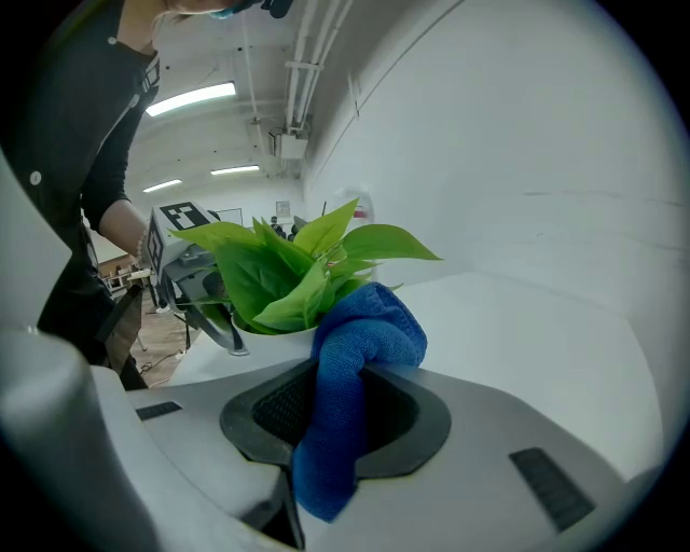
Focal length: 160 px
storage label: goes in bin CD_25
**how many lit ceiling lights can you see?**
there are three lit ceiling lights.

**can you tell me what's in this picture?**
a wide-angle view from a gripper holding a blue cloth next to a leafy green potted plant, with a person in dark clothes standing on the left in a white room.

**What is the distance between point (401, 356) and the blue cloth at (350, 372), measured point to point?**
3.4 centimetres

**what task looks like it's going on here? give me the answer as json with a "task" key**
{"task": "handling a blue cloth with a gripper beside a potted plant"}

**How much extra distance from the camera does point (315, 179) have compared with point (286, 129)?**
76.8 centimetres

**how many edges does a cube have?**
twelve edges

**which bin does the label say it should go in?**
it should go in bin CD_25.

